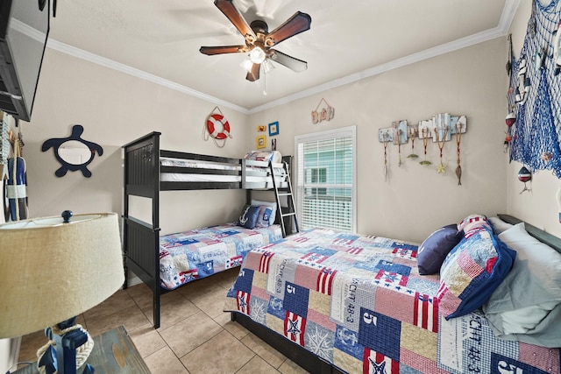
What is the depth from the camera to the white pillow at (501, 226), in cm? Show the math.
Opposite edges: (491, 216), (501, 233)
Actual size across the line of sight ≈ 15.0 cm
Apparent size = √((501 − 491)² + (233 − 216)²) = 20 px
Focal length ≈ 220 px
Distance from the camera = focal length × actual size / apparent size = 220 × 15.0 / 20 = 165.0 cm
